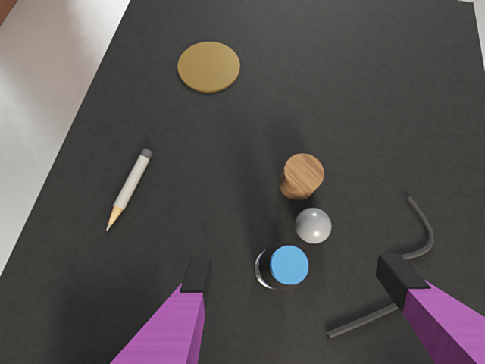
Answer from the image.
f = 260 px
claw tip to the bottle at 281,266 distance (metres) = 0.105
the cylinder at 301,176 camera range (metres) = 0.320
measured depth of the coaster at 209,67 (metres) = 0.421
forward fingertip travel left to the ball at 313,225 (metres) = 0.174
remaining stroke from the fingertips to the marker at 129,185 (metres) = 0.225
